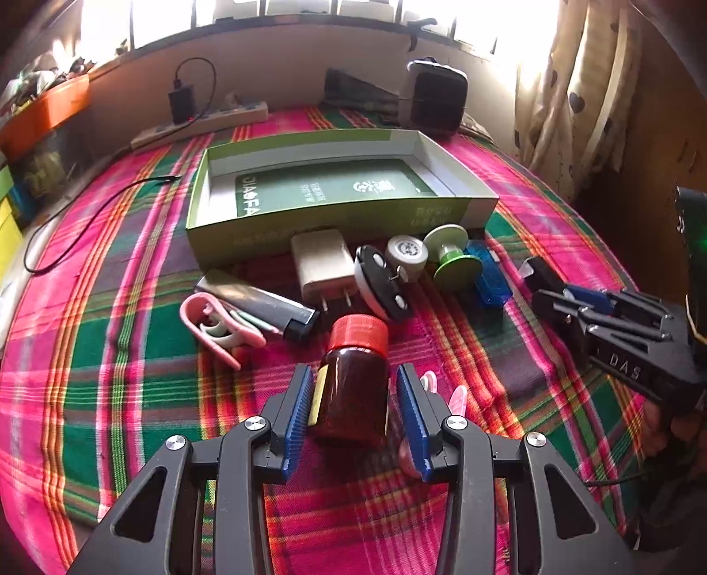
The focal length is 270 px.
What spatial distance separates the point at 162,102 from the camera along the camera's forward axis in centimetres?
33.5

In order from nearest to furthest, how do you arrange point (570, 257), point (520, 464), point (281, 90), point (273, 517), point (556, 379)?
point (520, 464)
point (273, 517)
point (556, 379)
point (570, 257)
point (281, 90)

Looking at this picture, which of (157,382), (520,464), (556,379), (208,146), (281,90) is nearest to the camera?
(520,464)

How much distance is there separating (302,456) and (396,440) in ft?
0.14

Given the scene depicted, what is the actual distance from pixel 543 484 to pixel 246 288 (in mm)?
159

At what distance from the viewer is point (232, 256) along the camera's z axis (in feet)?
0.53

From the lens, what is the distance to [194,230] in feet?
0.44

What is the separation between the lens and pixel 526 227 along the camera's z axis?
24.3 cm

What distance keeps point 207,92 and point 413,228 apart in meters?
0.51

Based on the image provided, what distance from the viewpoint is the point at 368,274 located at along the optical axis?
13.3cm

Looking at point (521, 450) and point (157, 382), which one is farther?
point (157, 382)

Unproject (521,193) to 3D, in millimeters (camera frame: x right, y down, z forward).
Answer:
(232, -148, 301)

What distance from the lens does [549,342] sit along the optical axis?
155 mm

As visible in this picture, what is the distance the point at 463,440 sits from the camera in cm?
6.6

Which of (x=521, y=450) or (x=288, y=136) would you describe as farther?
(x=288, y=136)

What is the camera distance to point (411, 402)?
0.09 meters

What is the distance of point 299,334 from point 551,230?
30.3 cm

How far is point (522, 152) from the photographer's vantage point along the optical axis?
1.569ft

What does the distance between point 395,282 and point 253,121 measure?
0.41m

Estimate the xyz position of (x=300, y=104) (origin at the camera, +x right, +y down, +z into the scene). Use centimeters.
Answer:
(-10.8, -40.8, 45.3)

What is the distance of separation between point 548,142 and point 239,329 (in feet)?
2.25

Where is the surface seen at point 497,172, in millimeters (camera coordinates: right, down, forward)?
(217, -192, 334)

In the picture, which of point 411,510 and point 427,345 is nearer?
point 411,510
